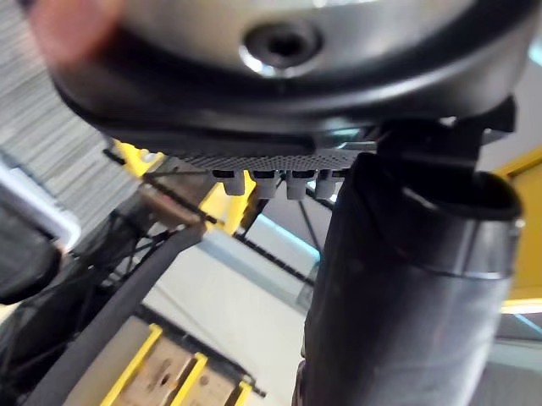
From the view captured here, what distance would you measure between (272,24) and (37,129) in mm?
1220

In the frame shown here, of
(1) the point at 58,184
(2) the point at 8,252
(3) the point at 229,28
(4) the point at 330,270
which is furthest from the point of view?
(1) the point at 58,184

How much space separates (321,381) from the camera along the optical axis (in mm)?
67

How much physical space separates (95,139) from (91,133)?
0.125 feet

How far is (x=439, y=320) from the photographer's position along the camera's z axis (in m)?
0.05

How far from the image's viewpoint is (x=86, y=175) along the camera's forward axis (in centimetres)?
119.8

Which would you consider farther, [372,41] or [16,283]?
[16,283]

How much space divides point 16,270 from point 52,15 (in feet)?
1.79

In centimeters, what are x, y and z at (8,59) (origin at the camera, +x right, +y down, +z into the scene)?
(-76.5, -43.7, 67.4)

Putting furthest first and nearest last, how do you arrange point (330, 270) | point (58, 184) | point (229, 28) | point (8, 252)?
point (58, 184), point (8, 252), point (330, 270), point (229, 28)

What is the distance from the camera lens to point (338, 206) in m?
0.06

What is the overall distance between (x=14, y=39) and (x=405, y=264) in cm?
108.9

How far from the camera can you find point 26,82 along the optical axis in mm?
753

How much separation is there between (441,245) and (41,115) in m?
1.23

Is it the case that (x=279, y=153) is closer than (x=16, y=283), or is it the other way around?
(x=279, y=153)

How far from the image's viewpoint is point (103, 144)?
3.901 feet

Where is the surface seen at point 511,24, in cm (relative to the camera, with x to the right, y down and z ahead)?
(3.5, -2.9, 3.7)

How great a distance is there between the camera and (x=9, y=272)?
1.280 feet

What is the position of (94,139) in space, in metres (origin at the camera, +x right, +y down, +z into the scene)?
(-0.838, -0.342, 1.123)

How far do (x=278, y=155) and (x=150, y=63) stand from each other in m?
0.03

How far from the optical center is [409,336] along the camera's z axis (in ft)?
0.16

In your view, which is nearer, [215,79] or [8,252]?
[215,79]

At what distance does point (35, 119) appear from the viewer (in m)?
0.84
